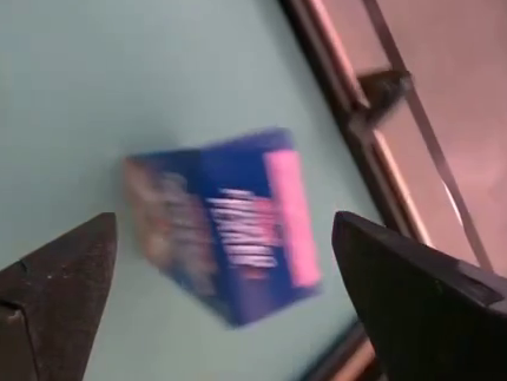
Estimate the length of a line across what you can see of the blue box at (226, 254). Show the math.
Real size ≈ 6.7 cm
Endpoints: (207, 147), (240, 325)
Size in the image = √((240 - 207)² + (325 - 147)²) = 181 px
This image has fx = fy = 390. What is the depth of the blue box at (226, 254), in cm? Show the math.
Depth = focal length · real size / size in the image = 390 · 6.7 / 181 = 14.4 cm
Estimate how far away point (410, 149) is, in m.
1.47
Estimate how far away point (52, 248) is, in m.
0.08
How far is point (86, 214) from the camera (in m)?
0.24
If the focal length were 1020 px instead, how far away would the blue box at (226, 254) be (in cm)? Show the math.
Depth = focal length · real size / size in the image = 1020 · 6.7 / 181 = 37.8 cm
